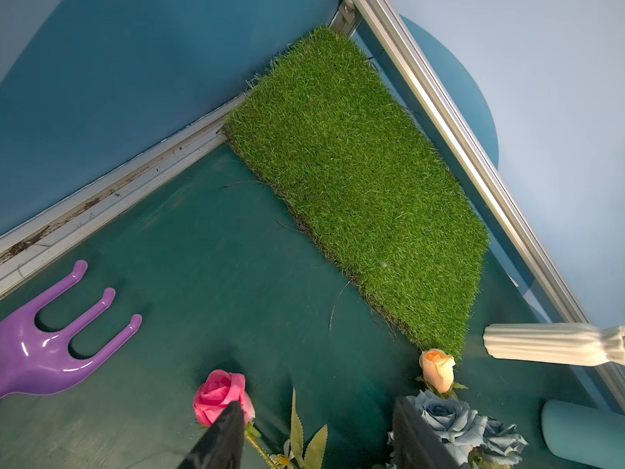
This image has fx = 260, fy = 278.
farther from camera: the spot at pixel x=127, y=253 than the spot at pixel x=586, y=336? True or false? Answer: false
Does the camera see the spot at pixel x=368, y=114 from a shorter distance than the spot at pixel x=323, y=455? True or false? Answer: false
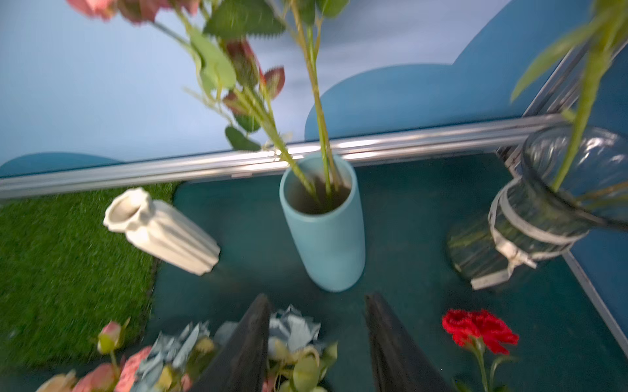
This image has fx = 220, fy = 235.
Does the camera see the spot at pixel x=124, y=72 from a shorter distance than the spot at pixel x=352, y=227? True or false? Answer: false
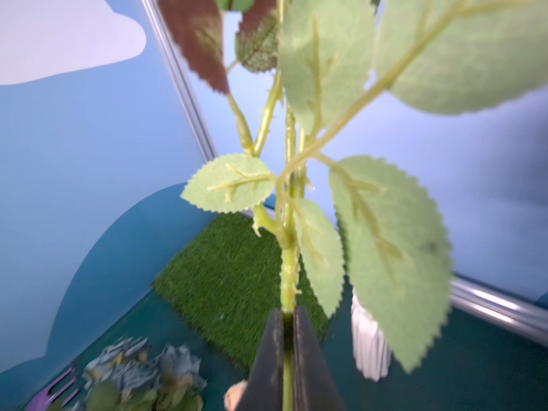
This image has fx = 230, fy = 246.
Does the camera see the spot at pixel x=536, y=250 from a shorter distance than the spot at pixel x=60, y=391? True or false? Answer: true
